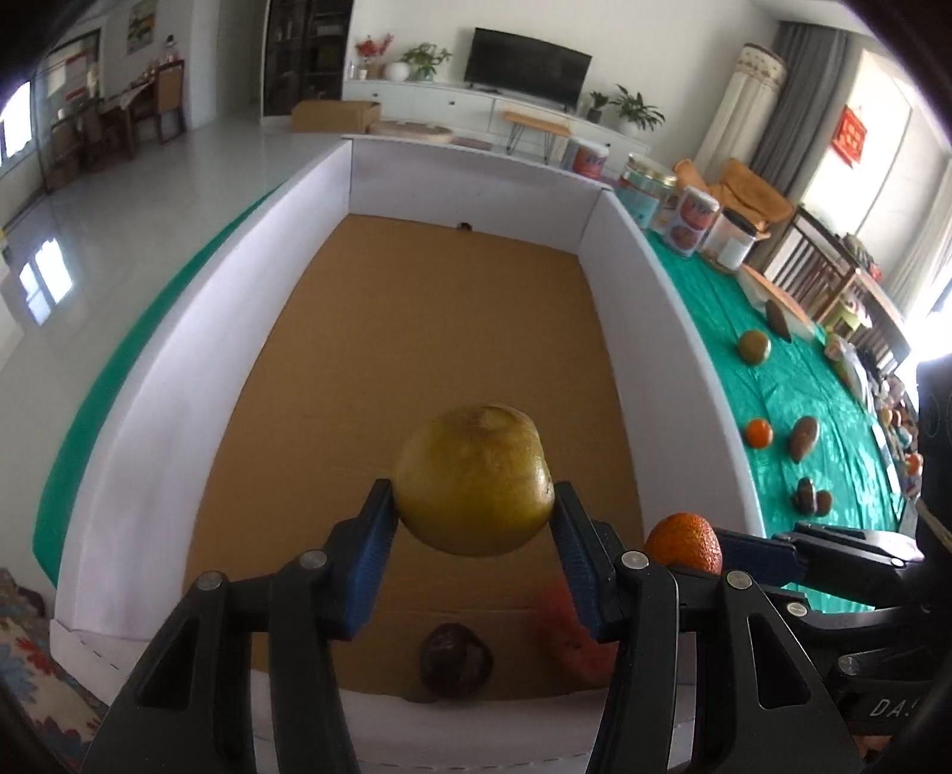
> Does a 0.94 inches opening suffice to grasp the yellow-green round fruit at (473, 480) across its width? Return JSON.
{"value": false}
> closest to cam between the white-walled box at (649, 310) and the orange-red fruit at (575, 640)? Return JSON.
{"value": "orange-red fruit"}
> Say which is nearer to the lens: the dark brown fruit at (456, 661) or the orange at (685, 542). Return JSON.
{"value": "orange"}
